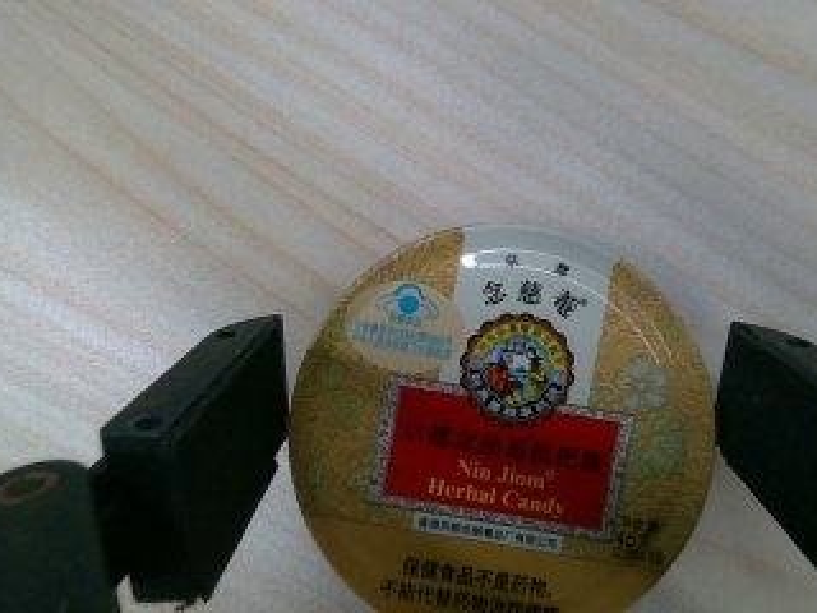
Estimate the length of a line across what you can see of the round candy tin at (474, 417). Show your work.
Actual size ≈ 6.1 cm
Edges: (292, 415), (710, 421)
Apparent size = √((710 − 292)² + (421 − 415)²) = 418 px
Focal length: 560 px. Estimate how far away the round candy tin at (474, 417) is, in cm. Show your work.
Depth = focal length × actual size / apparent size = 560 × 6.1 / 418 = 8.2 cm
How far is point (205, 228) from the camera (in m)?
0.111
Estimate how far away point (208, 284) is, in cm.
11.1
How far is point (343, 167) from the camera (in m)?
0.112
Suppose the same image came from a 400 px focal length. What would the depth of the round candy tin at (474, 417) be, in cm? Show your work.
Depth = focal length × actual size / apparent size = 400 × 6.1 / 418 = 5.8 cm
